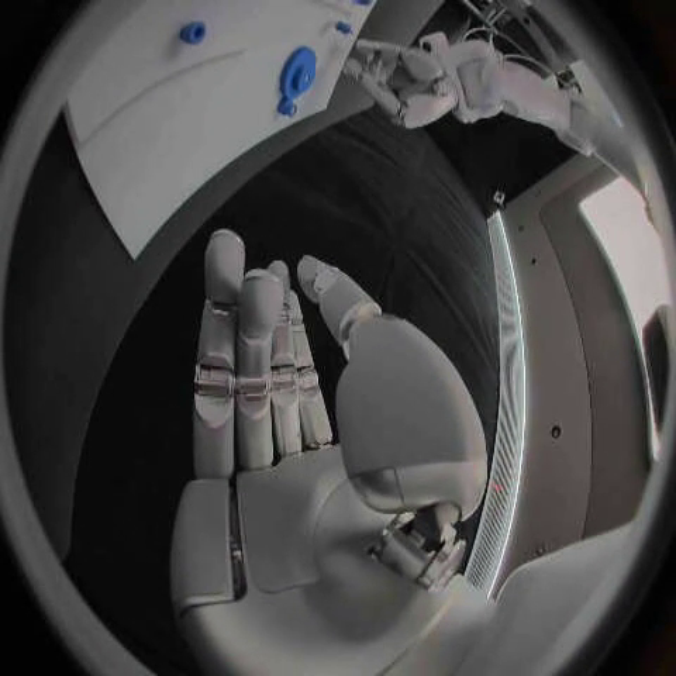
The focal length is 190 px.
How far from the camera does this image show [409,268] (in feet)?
2.967

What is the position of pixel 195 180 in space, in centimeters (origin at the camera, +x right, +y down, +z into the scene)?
(-14.5, -13.3, 14.3)

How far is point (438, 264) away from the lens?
41.95 inches

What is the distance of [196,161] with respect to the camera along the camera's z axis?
12.7 centimetres

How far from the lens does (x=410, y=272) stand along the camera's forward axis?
90.4 centimetres

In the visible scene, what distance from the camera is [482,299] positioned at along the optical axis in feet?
4.379

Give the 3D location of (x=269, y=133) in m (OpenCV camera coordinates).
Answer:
(-0.089, -0.233, 0.201)

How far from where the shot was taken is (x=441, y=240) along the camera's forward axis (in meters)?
1.157

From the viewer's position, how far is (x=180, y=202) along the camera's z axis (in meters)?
0.142

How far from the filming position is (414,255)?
0.951 m

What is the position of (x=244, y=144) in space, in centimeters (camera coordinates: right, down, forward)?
(-11.0, -19.3, 17.5)

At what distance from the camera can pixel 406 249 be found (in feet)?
3.025

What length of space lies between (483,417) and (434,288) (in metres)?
0.812

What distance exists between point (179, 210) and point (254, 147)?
0.408 feet

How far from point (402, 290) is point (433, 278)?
0.324m

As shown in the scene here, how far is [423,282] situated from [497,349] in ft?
3.716
